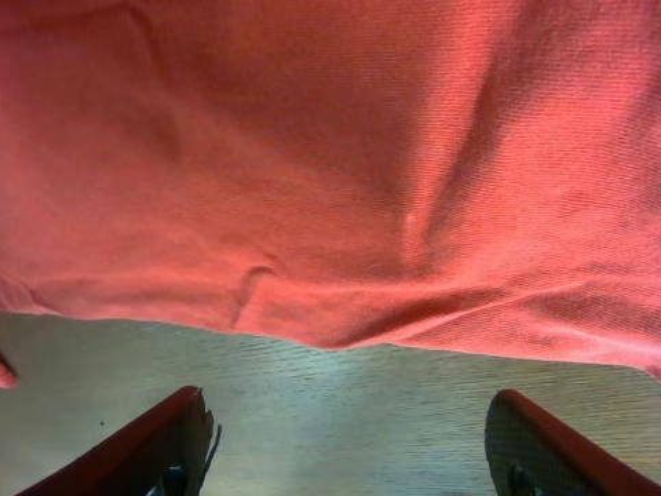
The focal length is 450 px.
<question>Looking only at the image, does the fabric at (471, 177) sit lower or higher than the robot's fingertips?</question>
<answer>higher</answer>
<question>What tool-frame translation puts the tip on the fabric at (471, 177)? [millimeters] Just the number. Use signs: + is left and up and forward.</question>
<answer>-33, +39, +43</answer>
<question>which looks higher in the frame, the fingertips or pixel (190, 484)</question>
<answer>the fingertips</answer>
